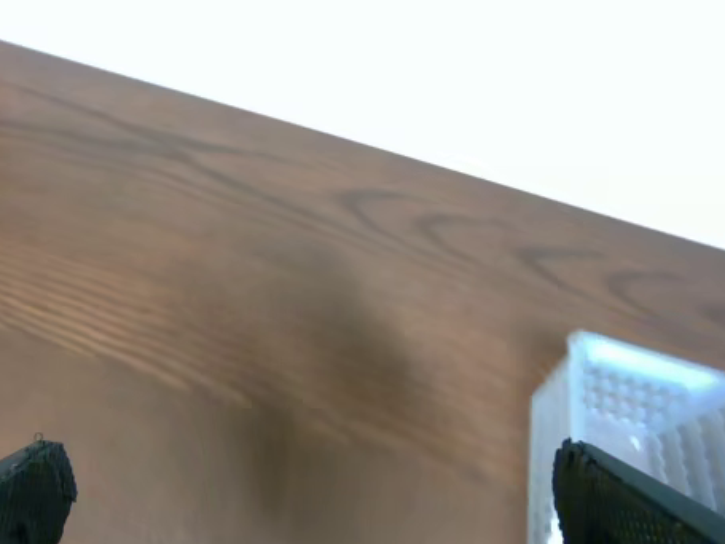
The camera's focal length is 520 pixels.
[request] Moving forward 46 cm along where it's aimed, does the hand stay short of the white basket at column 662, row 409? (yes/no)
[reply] no
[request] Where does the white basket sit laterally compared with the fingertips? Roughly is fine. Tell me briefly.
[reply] It's 28 cm right.
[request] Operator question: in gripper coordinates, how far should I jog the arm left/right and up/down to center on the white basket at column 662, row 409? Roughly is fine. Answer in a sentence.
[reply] It's 28 cm right and 19 cm down in the gripper's frame.
